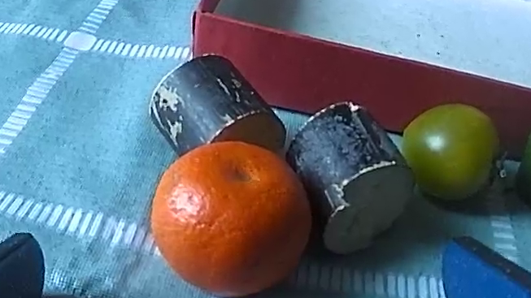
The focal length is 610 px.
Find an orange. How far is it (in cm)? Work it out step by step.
Location: (231, 211)
Opposite edges: (157, 185), (303, 249)
Apparent size = √((303 − 157)² + (249 − 185)²) = 159 px
True size ≈ 4.3 cm
Distance from the camera = focal length × true size / apparent size = 610 × 4.3 / 159 = 16.5 cm
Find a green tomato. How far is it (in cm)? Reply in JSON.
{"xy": [448, 145], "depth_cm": 19.4}
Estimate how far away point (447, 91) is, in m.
0.21
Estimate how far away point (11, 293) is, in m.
0.12
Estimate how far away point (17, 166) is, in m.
0.19
